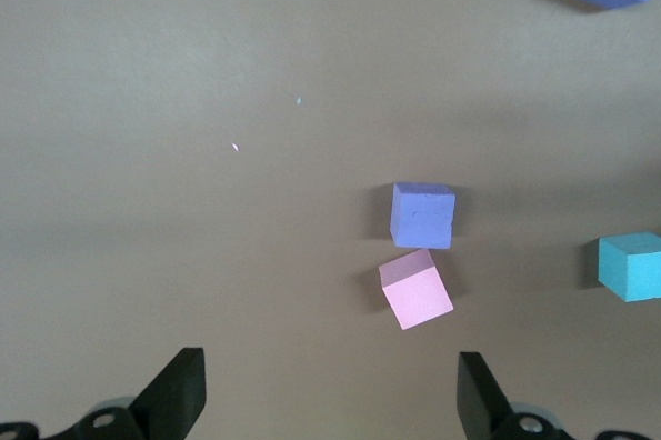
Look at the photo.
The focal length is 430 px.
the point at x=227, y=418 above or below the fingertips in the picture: Below.
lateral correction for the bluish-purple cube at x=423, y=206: Right.
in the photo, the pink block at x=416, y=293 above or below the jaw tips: Above.
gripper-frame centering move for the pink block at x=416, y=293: Right: 7.3 centimetres; down: 5.8 centimetres.
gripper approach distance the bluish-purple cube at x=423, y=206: 29.3 centimetres.
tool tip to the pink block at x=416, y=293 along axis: 31.2 centimetres.
